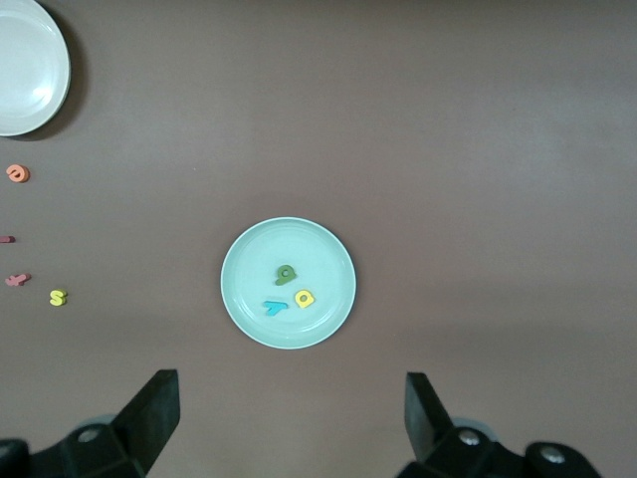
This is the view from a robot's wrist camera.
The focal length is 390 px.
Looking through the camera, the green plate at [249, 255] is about 58 centimetres away.
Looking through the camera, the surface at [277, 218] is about 55 centimetres away.
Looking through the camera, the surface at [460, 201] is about 57 centimetres away.
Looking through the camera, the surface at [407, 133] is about 56 centimetres away.
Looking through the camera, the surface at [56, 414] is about 63 centimetres away.
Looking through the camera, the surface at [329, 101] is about 56 centimetres away.
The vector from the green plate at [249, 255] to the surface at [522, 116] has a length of 45 centimetres.
